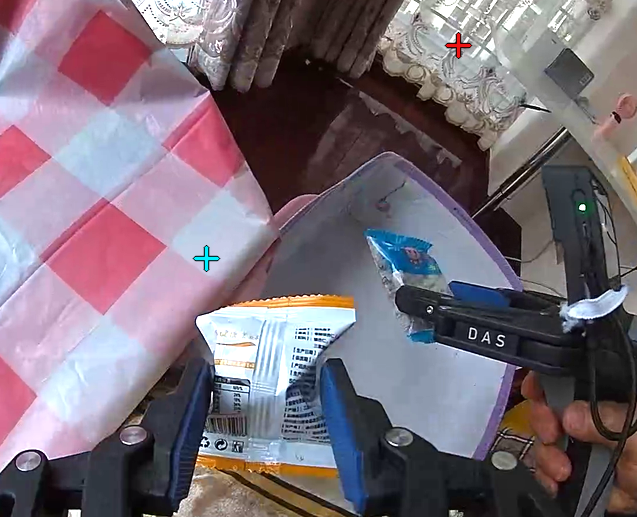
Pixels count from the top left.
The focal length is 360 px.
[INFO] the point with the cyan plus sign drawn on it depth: 20.5 cm
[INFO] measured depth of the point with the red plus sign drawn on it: 131.1 cm
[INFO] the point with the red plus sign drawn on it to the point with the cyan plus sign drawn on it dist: 160.9 cm
